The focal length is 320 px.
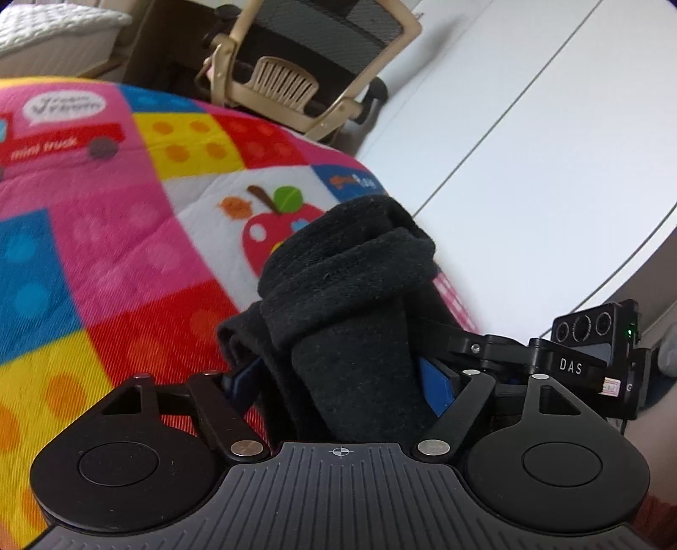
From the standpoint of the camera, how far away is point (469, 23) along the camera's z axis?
63.0 centimetres

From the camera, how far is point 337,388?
130 mm

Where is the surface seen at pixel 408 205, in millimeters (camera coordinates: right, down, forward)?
(158, -166, 694)

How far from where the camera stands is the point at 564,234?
1.208 feet

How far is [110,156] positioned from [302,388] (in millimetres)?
224

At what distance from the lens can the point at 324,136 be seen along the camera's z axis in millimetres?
928

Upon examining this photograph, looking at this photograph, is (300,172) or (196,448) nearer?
(196,448)

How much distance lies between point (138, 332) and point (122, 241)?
66mm

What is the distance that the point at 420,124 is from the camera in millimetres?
729

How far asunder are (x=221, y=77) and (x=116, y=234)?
774 mm

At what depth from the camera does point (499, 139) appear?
50.4 centimetres

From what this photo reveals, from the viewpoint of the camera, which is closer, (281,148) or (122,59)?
(281,148)

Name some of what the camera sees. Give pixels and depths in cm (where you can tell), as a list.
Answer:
- beige office chair (304, 80): 78.8 cm
- rolled black garment (350, 305): 13.6 cm
- printed apple (275, 236)
- colourful blanket (106, 262): 15.4 cm

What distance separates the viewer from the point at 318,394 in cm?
13.1

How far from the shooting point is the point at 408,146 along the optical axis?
75.2cm

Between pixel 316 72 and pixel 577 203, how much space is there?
789mm

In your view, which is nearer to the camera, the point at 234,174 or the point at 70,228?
the point at 70,228

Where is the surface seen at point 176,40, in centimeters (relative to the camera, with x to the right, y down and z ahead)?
(-73.4, -108.2, 100.4)
